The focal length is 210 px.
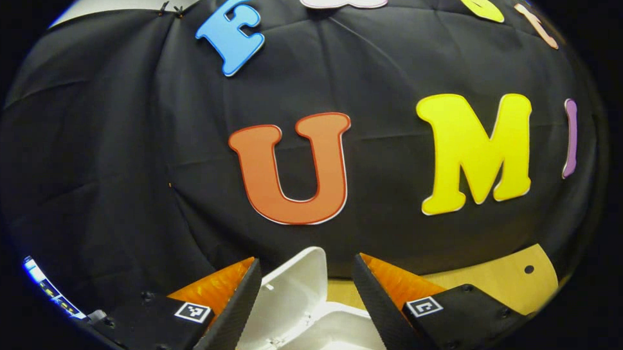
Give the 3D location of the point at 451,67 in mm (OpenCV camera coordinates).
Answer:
(309, -265, 313)

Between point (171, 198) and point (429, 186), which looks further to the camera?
point (171, 198)

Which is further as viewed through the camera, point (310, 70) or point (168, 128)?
point (168, 128)

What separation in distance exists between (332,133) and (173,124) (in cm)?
48.9

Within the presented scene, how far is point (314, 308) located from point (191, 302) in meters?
0.25

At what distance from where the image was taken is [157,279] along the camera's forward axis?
17.41 inches

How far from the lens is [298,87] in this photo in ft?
1.43

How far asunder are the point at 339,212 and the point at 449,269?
17.88 inches

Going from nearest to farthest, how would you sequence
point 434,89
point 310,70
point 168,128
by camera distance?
1. point 434,89
2. point 310,70
3. point 168,128

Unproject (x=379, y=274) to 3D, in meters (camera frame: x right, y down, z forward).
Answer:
(0.042, 0.069, 0.108)

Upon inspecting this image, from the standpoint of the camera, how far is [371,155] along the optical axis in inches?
16.48

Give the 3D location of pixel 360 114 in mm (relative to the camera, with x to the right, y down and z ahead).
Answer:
(104, -145, 409)

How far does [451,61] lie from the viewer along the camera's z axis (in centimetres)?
30.9

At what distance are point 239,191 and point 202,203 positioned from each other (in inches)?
5.98

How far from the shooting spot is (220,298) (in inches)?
3.14

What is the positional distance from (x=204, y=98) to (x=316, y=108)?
0.34m

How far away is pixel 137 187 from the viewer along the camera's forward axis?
45.0 cm

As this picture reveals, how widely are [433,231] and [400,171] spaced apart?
0.644 feet

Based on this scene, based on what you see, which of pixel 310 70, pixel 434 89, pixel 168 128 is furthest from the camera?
pixel 168 128

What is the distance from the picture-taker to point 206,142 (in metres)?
0.52

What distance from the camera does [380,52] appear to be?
0.36m

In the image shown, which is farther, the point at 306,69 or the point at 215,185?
the point at 215,185

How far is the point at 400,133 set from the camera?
390 mm
